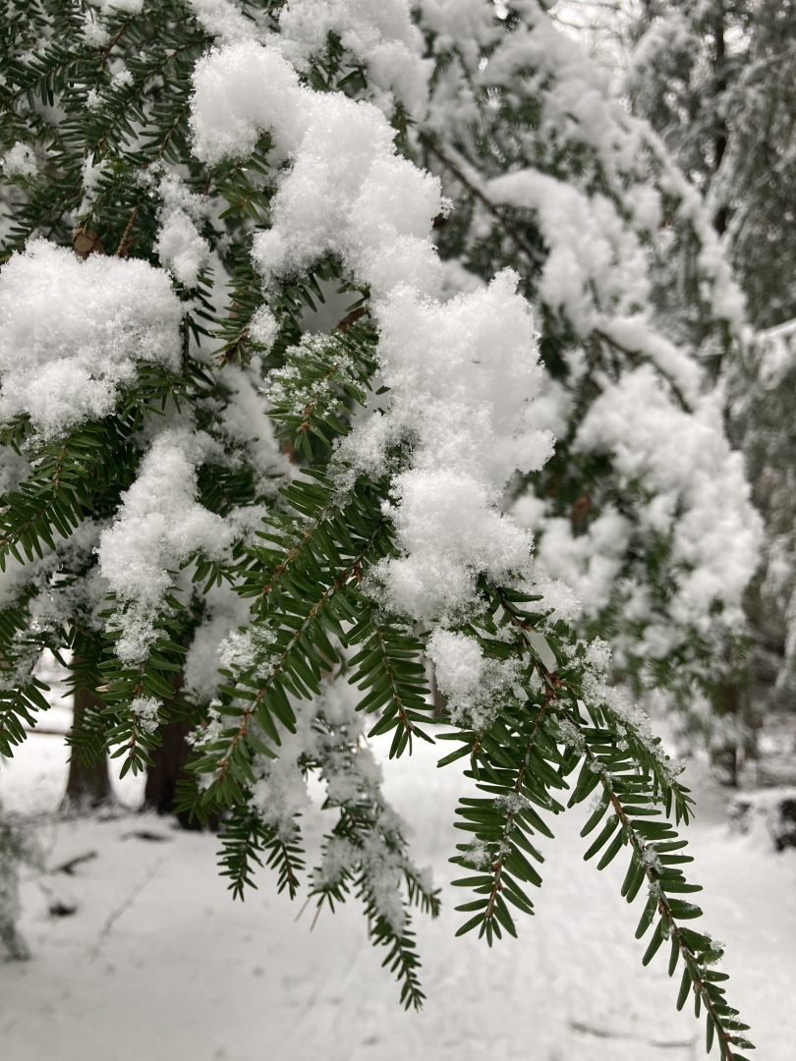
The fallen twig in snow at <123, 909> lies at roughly 3.49m from the camera.
